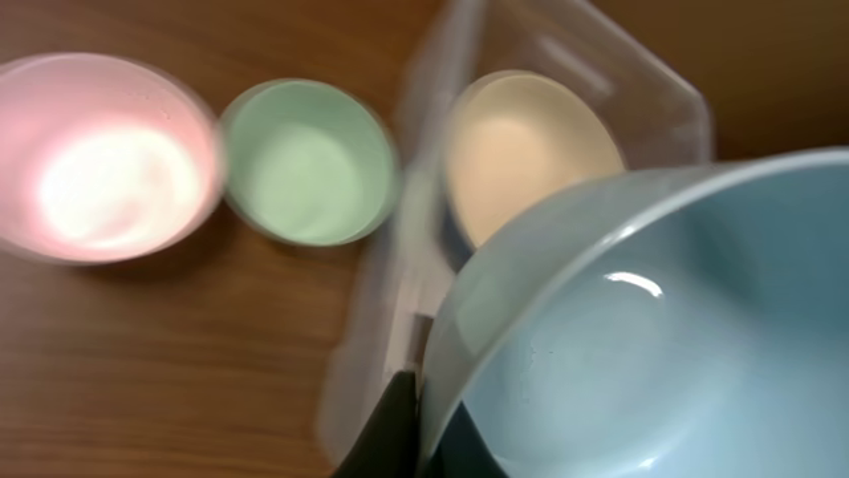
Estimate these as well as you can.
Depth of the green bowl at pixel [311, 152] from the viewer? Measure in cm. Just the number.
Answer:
34.3
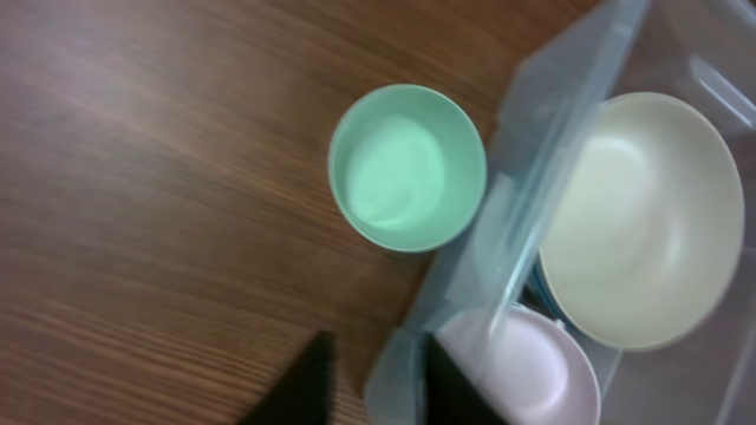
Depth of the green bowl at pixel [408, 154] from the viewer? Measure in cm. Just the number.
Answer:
32.3
